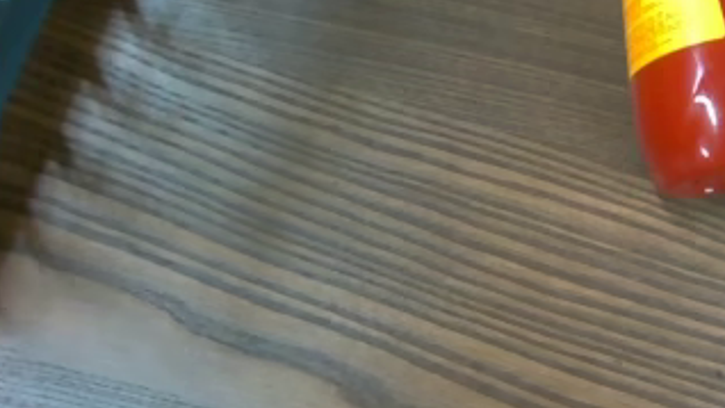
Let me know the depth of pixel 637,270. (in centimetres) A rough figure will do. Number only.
32
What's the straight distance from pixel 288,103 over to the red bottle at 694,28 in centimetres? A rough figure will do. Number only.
18
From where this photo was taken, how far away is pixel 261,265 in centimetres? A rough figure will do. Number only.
34
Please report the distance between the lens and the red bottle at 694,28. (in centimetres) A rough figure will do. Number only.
27
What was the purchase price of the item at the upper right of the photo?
The photo cannot show this.
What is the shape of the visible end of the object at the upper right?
Rounded and tapering.
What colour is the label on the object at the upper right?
Yellow.
